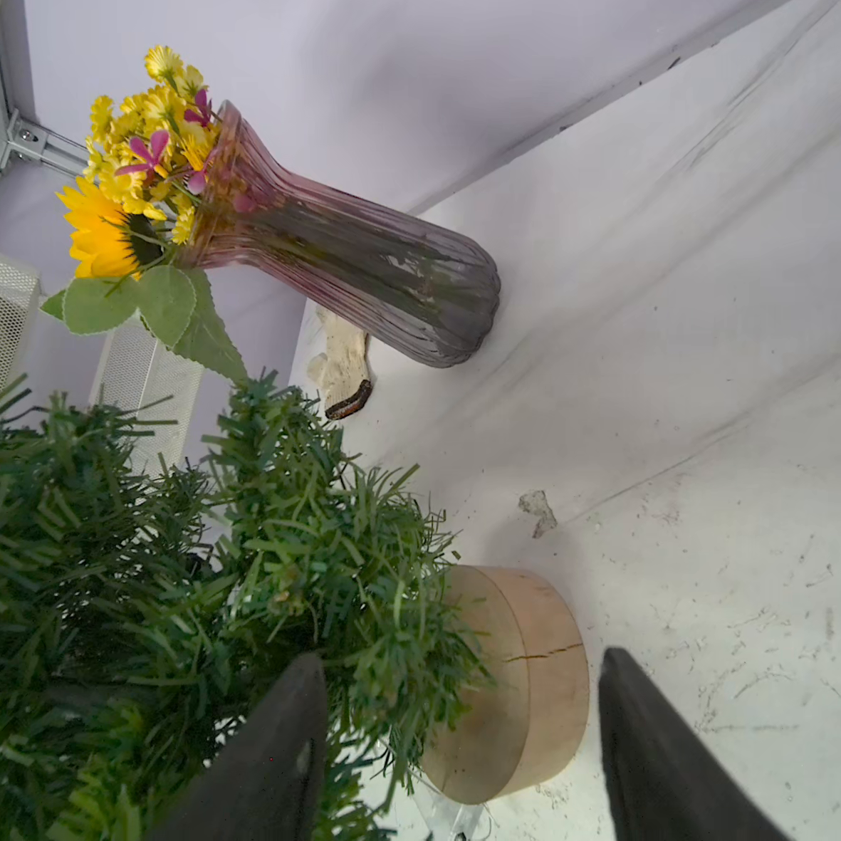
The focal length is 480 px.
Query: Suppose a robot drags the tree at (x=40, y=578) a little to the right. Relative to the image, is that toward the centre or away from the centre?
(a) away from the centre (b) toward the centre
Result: b
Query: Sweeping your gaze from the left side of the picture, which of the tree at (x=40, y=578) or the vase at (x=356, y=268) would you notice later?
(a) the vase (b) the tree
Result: a
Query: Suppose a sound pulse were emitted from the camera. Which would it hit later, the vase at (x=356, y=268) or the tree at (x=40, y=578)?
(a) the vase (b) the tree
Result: a
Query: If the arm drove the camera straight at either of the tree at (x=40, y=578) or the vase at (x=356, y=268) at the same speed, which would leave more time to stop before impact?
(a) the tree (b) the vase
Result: b
